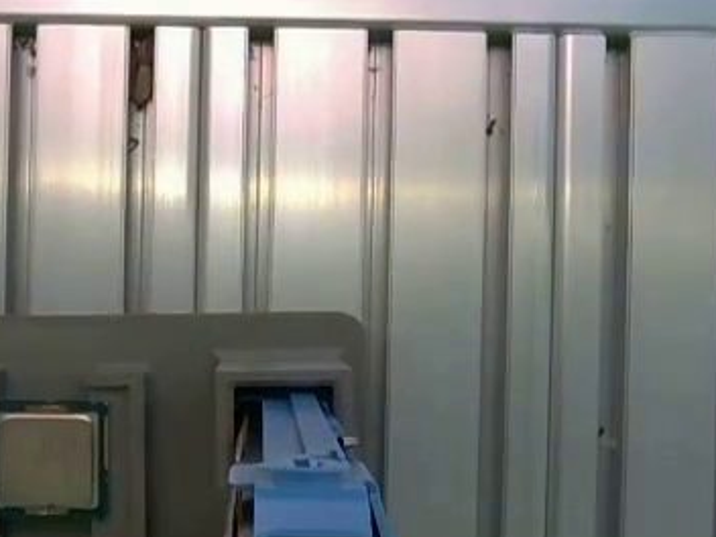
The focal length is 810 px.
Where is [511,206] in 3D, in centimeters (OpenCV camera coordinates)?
(5.0, -2.1, 27.8)

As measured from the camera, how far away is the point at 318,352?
0.851ft

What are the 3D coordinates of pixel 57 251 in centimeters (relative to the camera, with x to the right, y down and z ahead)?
(-10.0, -0.6, 25.9)

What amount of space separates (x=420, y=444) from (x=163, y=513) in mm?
87

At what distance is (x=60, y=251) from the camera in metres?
0.26

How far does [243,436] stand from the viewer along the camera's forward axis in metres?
0.20

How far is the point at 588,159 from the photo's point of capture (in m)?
0.28

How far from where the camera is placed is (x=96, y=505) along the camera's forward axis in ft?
0.79

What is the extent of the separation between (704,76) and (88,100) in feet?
0.68

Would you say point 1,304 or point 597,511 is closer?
point 1,304

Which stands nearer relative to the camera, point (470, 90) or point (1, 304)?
point (1, 304)

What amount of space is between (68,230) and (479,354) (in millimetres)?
143

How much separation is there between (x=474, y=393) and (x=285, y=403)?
8.5cm

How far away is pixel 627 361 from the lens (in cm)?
28.2

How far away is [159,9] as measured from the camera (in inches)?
10.47

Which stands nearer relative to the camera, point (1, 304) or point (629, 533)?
point (1, 304)

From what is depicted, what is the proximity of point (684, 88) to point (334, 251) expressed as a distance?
13.0 cm

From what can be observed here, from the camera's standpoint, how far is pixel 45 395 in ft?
0.81

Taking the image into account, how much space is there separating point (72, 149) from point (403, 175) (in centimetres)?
11.1

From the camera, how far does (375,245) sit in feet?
0.91

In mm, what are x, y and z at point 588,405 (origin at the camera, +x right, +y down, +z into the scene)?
(76, 46, 281)
